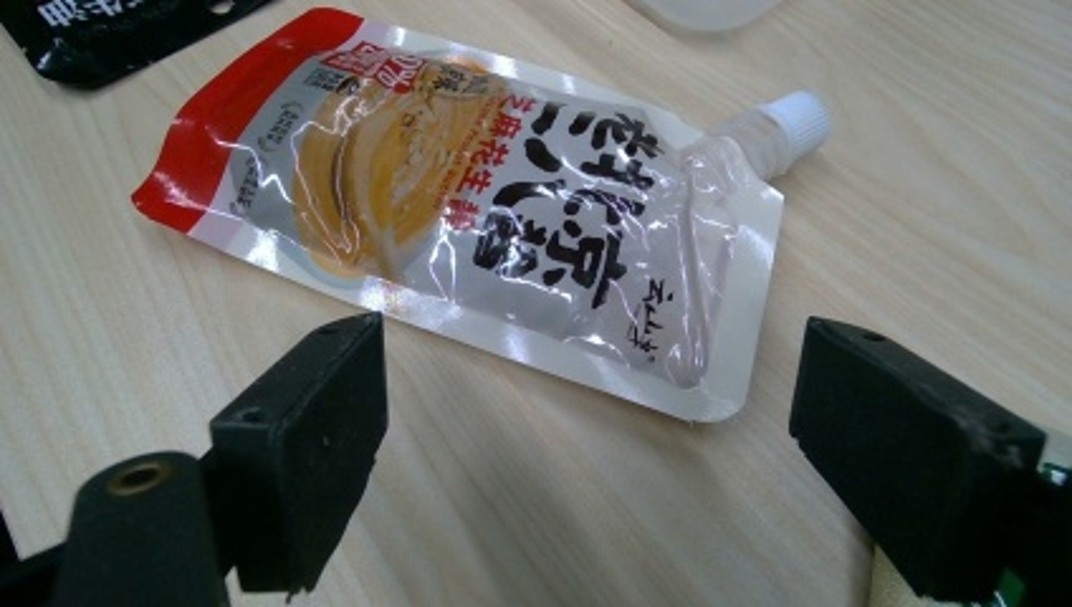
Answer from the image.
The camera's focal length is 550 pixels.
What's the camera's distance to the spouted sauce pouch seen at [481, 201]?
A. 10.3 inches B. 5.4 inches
B. 5.4 inches
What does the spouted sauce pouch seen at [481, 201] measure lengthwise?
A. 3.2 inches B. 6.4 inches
B. 6.4 inches
